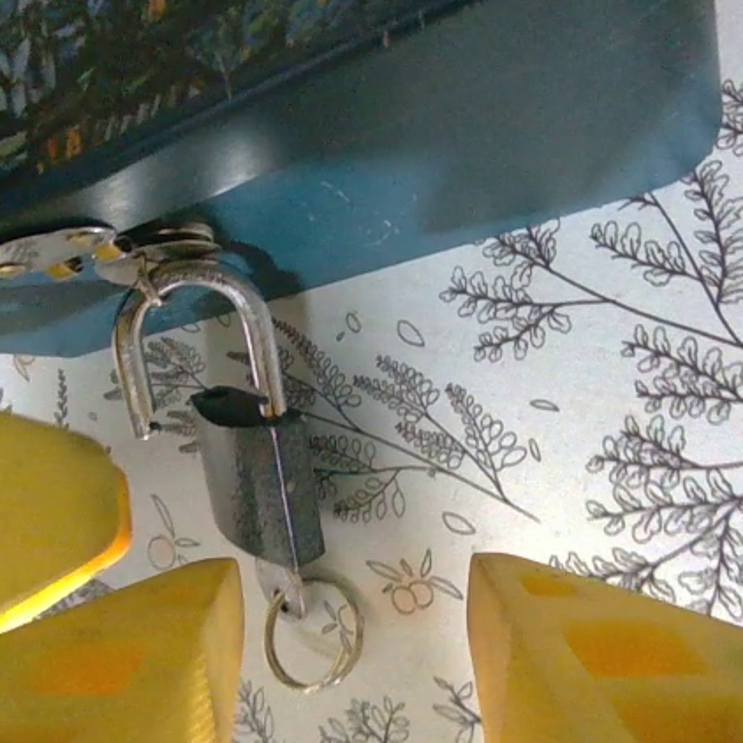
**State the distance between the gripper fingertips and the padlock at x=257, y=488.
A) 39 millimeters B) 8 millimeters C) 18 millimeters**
A)

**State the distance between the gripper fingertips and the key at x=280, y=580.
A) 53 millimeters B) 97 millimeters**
A)

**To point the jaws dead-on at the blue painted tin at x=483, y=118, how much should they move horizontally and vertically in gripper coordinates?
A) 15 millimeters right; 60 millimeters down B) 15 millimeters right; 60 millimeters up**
B)

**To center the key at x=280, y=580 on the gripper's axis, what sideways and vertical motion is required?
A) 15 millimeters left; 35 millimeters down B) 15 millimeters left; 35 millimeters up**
A)

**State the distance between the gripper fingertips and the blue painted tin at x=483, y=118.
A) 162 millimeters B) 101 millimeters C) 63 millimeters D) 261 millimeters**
C)

